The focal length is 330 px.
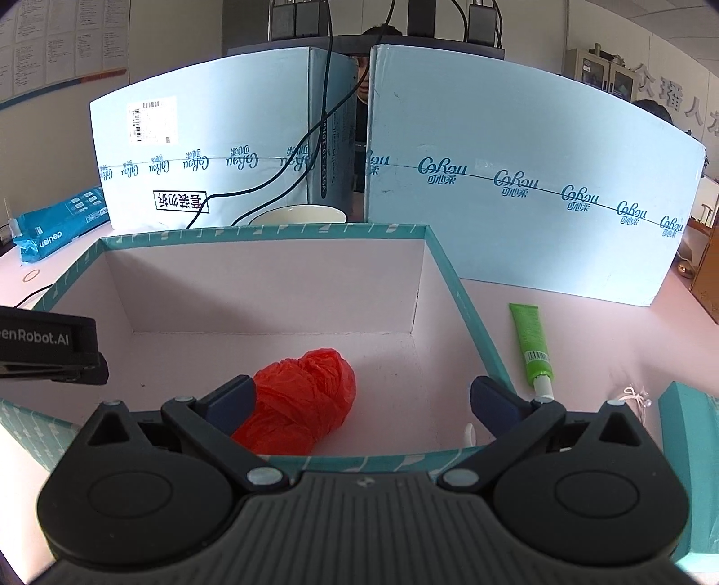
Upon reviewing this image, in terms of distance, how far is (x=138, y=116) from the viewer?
376 mm

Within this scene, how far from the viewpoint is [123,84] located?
139.6 centimetres

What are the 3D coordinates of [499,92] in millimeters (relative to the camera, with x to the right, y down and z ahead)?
(142, -214, 278)

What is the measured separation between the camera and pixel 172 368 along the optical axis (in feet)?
0.88

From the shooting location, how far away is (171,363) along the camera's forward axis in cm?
27.3

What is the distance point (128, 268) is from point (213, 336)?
10.8 centimetres

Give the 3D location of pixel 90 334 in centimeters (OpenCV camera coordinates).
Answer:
(-10.0, 1.3, 9.2)

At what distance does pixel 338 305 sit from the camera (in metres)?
0.30

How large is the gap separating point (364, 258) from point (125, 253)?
217 millimetres

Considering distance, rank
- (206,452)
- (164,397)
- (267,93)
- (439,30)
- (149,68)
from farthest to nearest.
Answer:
(439,30) → (149,68) → (267,93) → (164,397) → (206,452)

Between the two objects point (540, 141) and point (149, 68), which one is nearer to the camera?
point (540, 141)

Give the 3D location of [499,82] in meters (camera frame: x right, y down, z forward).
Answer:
(0.140, -0.223, 0.271)

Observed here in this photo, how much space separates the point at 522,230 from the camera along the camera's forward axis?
0.36m

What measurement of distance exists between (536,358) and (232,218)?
1.363ft

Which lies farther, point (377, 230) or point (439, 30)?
point (439, 30)

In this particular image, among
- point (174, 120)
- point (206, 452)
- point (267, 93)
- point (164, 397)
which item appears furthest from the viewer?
point (174, 120)

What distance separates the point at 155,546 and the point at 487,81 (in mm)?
390

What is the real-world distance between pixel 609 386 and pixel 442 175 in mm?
291

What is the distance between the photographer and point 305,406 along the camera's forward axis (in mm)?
182

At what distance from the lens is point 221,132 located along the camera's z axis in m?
0.37

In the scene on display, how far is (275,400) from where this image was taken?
0.583ft

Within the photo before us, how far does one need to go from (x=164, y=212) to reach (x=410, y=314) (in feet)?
1.43

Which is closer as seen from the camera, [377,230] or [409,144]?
[377,230]
